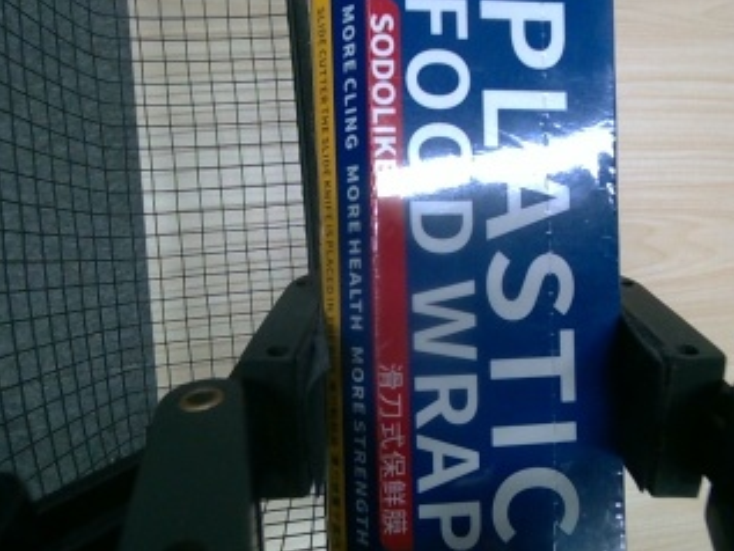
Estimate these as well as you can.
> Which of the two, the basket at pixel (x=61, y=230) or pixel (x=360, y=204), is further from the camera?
The basket at pixel (x=61, y=230)
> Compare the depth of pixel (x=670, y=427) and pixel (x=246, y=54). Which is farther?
Pixel (x=246, y=54)
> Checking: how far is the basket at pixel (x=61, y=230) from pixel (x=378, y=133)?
104.0 centimetres
